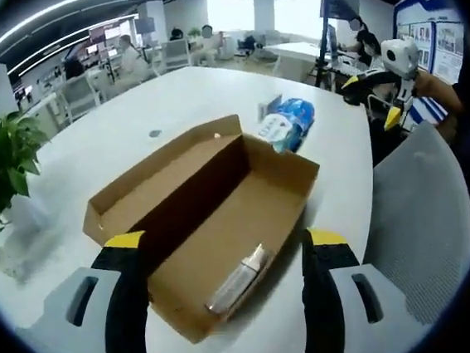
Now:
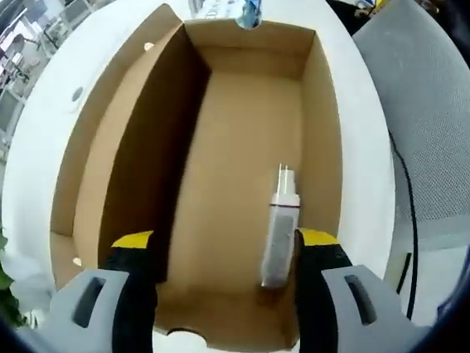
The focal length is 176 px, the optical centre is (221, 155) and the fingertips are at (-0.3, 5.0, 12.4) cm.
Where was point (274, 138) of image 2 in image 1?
[267, 227]
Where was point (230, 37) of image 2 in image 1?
[268, 154]
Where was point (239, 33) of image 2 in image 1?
[273, 154]
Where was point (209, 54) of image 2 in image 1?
[253, 158]
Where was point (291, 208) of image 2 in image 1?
[252, 270]
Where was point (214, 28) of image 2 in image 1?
[259, 145]
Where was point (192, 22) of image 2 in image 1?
[248, 136]
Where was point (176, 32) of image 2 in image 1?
[235, 139]
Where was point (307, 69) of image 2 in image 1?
[308, 190]
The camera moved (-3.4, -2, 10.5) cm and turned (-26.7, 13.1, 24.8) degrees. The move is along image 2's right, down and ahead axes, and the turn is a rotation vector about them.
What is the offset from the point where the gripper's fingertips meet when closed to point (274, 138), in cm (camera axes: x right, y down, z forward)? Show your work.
Same point in image 1: (267, 227)
Lens distortion: too large to triangulate
Depth: about 19.3 cm
Right of the camera: about 6.1 cm
Down from the camera: about -2.0 cm
From the fingertips = (right, down, depth) - fingertips = (6.1, -2.0, 19.3) - (-0.3, 5.0, 12.4) = (6.4, -7.0, 6.9) cm
Between the fingers? no
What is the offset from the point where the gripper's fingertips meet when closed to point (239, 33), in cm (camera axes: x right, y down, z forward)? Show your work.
Same point in image 1: (273, 154)
Lens distortion: too large to triangulate
Depth: about 16.2 cm
Right of the camera: about 2.1 cm
Down from the camera: about -13.7 cm
From the fingertips = (right, down, depth) - fingertips = (2.1, -13.7, 16.2) - (-0.3, 5.0, 12.4) = (2.4, -18.7, 3.8) cm
Between the fingers? no
